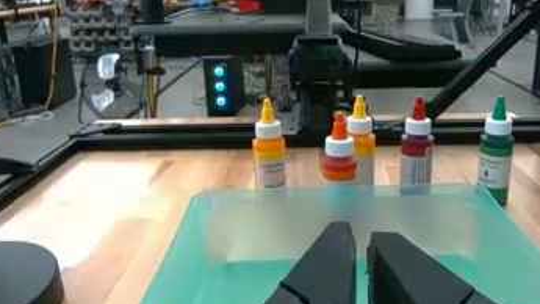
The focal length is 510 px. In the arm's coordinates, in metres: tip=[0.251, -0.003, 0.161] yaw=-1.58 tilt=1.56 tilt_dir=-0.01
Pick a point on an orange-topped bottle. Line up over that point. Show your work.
Orange-topped bottle: pixel (340, 151)
Going straight down, the gripper lands: below the image
Gap right in the image: about 0.006 m
Gap up in the image: about 0.385 m
Image right, in the arm's axes = (cos(yaw), sin(yaw)) = (cos(-1.58), sin(-1.58)) = (-0.009, -1.000)
Image up, in the arm's axes = (-sin(yaw), cos(yaw)) = (1.000, -0.009)
Move = gap right * image right + gap up * image up = 0.006 * (-0.009, -1.000) + 0.385 * (1.000, -0.009) = (0.385, -0.009) m
Target = tip + move = (0.251, -0.003) + (0.385, -0.009) = (0.636, -0.012) m
Distance to move = sqrt(0.385^2 + (-0.009)^2) = 0.385 m
Lined up already (within 0.02 m)? 0.385 >= 0.02, so no
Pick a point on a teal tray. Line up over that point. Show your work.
Teal tray: pixel (246, 232)
Going straight down, the gripper lands: below the image
Gap right in the image: about -0.082 m
Gap up in the image: about 0.320 m
Image right, in the arm's axes = (cos(yaw), sin(yaw)) = (cos(-1.58), sin(-1.58)) = (-0.009, -1.000)
Image up, in the arm's axes = (-sin(yaw), cos(yaw)) = (1.000, -0.009)
Move = gap right * image right + gap up * image up = -0.082 * (-0.009, -1.000) + 0.320 * (1.000, -0.009) = (0.321, 0.079) m
Target = tip + move = (0.251, -0.003) + (0.321, 0.079) = (0.572, 0.076) m
Distance to move = sqrt(0.321^2 + 0.079^2) = 0.331 m
Lined up already (within 0.02 m)? 0.331 >= 0.02, so no
